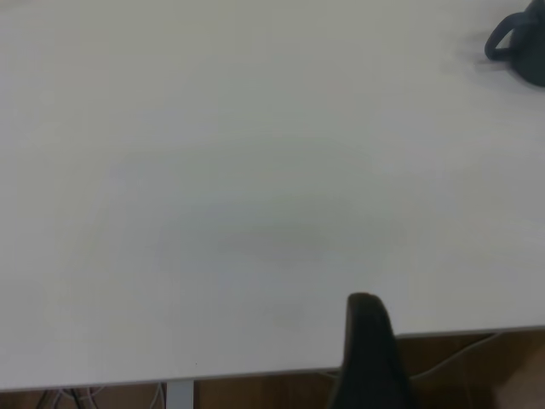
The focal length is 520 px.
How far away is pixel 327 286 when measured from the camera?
479 mm

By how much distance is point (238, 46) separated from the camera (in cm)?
60.4

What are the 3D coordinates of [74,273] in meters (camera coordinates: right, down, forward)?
(-0.189, 0.059, 0.489)

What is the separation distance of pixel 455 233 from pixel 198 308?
0.25 m

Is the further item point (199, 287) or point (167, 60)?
point (167, 60)

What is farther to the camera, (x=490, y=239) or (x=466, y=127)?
(x=466, y=127)

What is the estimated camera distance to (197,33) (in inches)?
24.12

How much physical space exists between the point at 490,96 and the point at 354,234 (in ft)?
0.74

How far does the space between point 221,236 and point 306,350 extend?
13.4 cm

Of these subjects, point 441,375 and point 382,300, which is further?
point 441,375

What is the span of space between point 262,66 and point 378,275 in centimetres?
27.1

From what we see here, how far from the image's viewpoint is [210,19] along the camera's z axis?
0.62m

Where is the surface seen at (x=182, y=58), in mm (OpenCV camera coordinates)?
(-109, -174, 597)

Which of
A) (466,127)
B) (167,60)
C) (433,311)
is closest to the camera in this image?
(433,311)

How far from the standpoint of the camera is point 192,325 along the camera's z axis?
1.529 feet

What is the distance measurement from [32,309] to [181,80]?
28.3cm

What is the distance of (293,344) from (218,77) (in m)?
0.31

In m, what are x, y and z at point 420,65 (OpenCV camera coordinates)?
(0.159, -0.163, 0.589)

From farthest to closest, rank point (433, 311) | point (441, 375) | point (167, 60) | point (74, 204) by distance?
point (441, 375) > point (167, 60) > point (74, 204) > point (433, 311)

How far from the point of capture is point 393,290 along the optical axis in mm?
477

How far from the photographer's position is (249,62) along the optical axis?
59.3 centimetres

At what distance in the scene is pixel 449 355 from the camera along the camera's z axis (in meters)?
1.32

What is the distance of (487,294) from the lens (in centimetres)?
47.5
